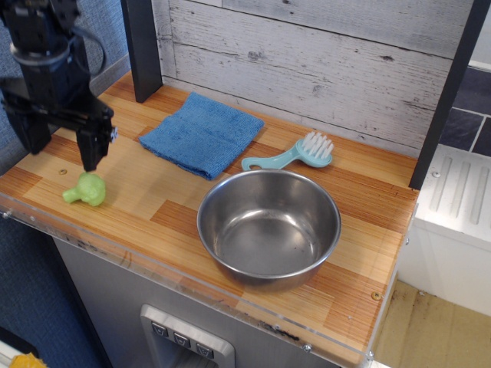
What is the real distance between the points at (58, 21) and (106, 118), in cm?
7.8
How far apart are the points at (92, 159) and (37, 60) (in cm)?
9.3
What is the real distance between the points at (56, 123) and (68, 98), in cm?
3.0
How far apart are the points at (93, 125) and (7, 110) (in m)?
0.07
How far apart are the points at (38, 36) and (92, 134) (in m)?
0.08
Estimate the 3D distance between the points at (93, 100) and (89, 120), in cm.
1.7
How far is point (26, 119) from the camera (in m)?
0.39
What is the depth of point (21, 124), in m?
0.39
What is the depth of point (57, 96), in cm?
35.9
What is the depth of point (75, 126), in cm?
38.5
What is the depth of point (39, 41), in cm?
32.6
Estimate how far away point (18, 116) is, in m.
0.38
